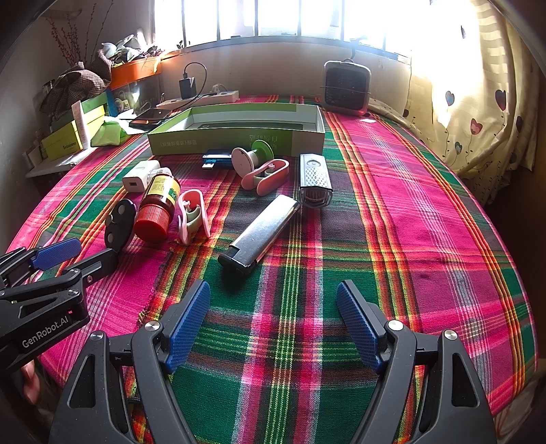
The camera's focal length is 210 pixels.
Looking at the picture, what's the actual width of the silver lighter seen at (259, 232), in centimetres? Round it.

About 2 cm.

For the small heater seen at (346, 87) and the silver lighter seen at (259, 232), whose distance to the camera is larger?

The small heater.

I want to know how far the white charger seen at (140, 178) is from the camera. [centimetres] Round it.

About 19 cm.

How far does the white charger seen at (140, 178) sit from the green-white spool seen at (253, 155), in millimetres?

About 123 mm.

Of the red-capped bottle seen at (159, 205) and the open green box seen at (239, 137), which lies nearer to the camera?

The red-capped bottle.

